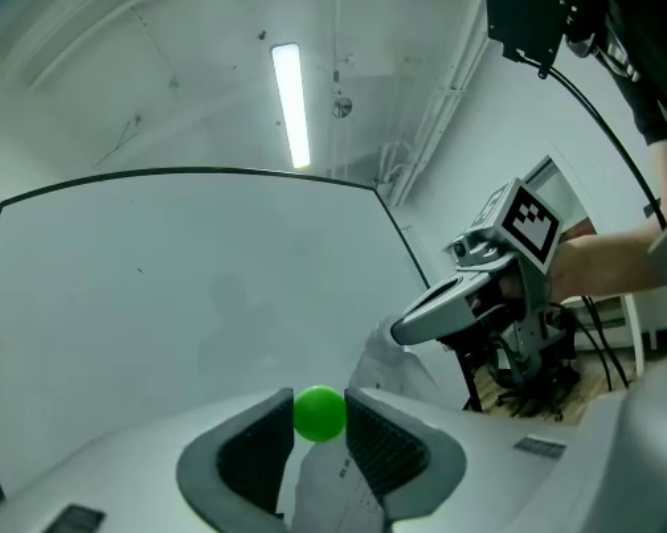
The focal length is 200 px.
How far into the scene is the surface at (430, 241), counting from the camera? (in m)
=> 3.54 metres.
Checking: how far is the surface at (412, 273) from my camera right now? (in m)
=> 0.65 metres.
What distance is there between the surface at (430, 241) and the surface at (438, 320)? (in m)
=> 3.82 metres.
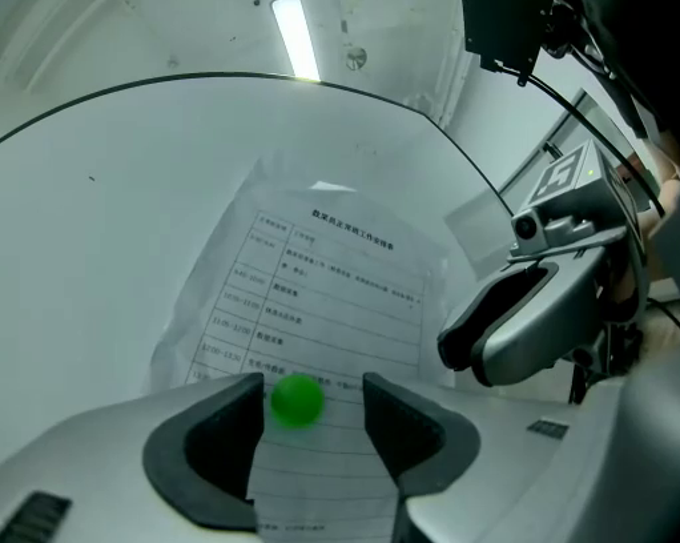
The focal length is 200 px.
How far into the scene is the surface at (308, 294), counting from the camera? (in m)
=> 0.13 metres.
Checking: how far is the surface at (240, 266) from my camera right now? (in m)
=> 0.12 metres.
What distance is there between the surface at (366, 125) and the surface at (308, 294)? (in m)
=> 0.32 metres.
